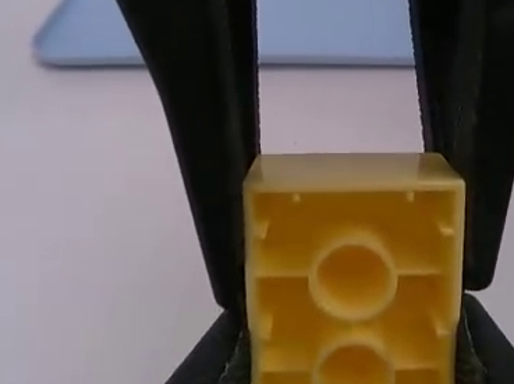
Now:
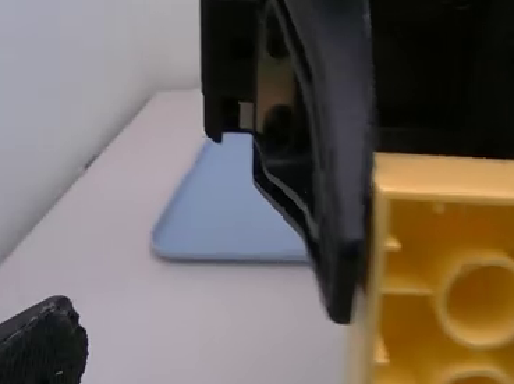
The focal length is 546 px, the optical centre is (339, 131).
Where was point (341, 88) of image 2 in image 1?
moved
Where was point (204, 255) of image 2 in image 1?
[93, 59]
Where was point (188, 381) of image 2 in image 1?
[75, 177]
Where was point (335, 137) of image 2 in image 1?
moved
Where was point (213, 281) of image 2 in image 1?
[105, 85]
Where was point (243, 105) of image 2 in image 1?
moved
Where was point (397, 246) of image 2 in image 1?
moved
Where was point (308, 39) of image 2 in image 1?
moved
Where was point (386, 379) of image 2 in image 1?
moved
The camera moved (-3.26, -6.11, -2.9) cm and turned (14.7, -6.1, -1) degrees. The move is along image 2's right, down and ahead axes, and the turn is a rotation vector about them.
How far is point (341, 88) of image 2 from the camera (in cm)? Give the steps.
Match in image 1: it moved, so can't triangulate
Estimated depth ≈ 8.1 cm
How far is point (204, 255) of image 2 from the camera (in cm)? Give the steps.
Match in image 1: (93, 59)
Lens distortion: small
Without the rotation = (93, 59) rotated by (-14.7, 6.1, 1) degrees = (161, 196)
Parallax in y = 196 − 255 = -59 px
Pixels from centre = 196 − 131 = 65 px
Depth = (focal length × move down − pixels from centre × move ahead) / parallax = (546 × (-6.11) − 65 × (-2.9)) / (-59) = (-3336.06 − (-188.5)) / (-59) = -3147.56 / (-59) = 53.3 cm
